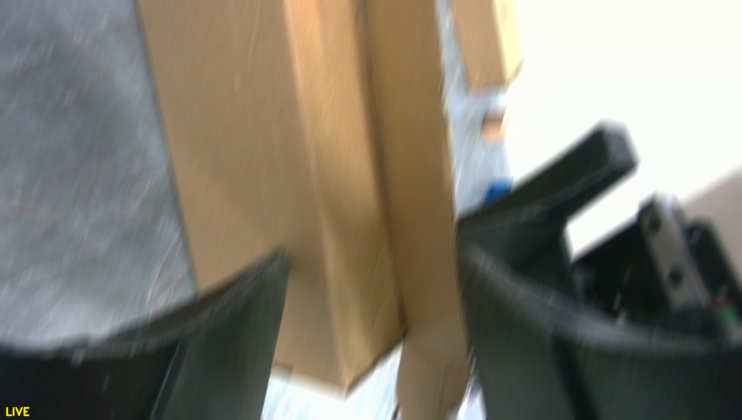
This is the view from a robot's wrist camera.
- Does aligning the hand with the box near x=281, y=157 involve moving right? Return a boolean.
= false
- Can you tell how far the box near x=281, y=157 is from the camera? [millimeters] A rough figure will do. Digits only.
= 140
